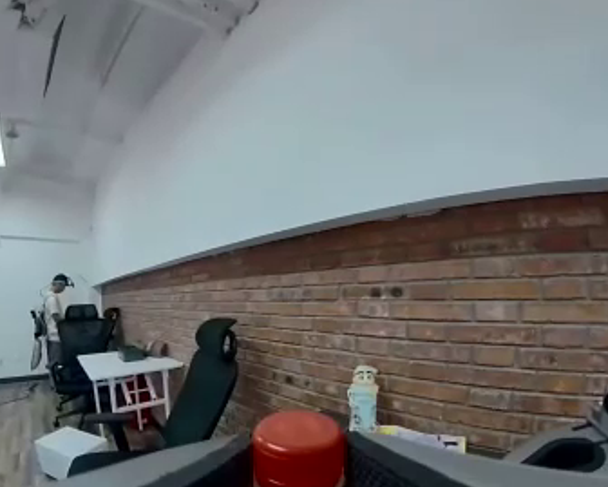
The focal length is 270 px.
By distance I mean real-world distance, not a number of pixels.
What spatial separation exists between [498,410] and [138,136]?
3242mm

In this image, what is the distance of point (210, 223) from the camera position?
131.4 centimetres

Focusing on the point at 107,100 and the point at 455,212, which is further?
the point at 107,100

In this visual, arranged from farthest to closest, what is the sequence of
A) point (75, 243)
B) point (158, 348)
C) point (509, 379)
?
1. point (75, 243)
2. point (158, 348)
3. point (509, 379)

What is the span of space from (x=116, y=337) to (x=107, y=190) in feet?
6.29

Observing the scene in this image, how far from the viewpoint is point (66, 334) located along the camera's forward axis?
2092 millimetres

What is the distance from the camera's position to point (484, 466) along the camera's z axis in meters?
0.06

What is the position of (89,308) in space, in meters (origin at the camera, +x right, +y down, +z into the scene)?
(-2.288, 0.604, 2.388)

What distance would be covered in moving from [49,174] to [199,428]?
15.824 ft

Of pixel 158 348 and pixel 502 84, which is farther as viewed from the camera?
pixel 158 348

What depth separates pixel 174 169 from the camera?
5.587ft

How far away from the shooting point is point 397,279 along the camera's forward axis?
32.80 inches

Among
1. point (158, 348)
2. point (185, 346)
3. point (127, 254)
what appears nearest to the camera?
point (185, 346)

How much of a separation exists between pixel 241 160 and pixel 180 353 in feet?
4.45

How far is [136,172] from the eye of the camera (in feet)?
7.57

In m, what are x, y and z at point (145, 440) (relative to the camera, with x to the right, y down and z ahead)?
(-1.324, 1.581, 1.672)

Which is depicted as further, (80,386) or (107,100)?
(107,100)

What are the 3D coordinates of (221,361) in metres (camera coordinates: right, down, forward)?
(-0.329, 0.460, 0.985)

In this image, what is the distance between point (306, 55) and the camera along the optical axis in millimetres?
1045

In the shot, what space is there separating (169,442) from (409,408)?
41.42 inches

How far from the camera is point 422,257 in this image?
0.79m

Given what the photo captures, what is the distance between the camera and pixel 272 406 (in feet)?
3.52

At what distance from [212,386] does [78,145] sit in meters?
3.73
